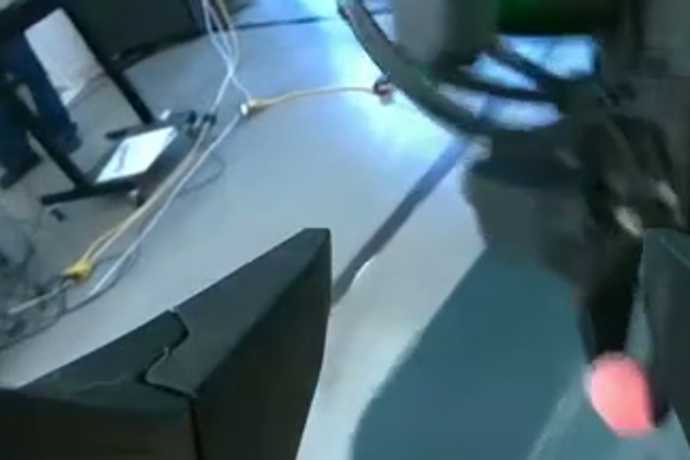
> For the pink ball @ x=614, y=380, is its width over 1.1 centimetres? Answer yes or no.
yes
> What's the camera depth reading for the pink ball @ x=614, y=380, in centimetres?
29.1
